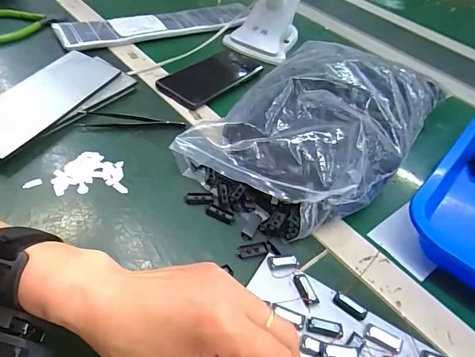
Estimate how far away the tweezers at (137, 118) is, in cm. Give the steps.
Opposite edges: (76, 124), (185, 125)
Physical size across the line of sight ≈ 13.4 cm
Size in the image = √((185 - 76)² + (125 - 124)²) = 109 px
Focal length ≈ 370 px
Depth = focal length · physical size / size in the image = 370 · 13.4 / 109 = 45.5 cm
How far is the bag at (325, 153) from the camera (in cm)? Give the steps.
Opposite edges: (229, 200), (409, 67)
Physical size across the line of sight ≈ 25.9 cm
Size in the image = √((409 - 229)² + (200 - 67)²) = 224 px
Depth = focal length · physical size / size in the image = 370 · 25.9 / 224 = 42.8 cm
